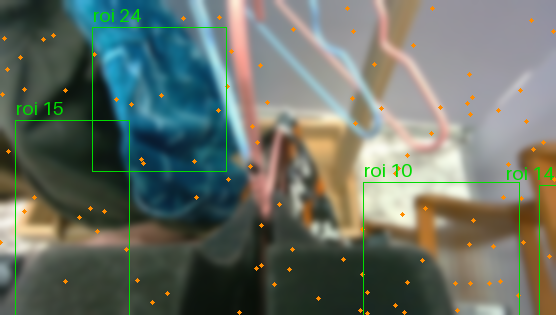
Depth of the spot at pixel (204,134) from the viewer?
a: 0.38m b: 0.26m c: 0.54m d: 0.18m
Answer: b
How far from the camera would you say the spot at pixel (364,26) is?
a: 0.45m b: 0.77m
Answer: a
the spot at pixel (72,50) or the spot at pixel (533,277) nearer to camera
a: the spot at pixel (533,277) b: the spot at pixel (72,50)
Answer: b
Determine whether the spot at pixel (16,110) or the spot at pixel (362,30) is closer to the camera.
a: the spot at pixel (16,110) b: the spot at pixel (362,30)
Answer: a
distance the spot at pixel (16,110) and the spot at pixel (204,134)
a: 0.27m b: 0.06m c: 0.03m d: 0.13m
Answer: d
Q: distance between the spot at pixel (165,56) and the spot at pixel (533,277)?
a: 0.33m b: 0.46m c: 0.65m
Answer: b
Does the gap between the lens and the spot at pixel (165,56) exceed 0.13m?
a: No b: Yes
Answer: b
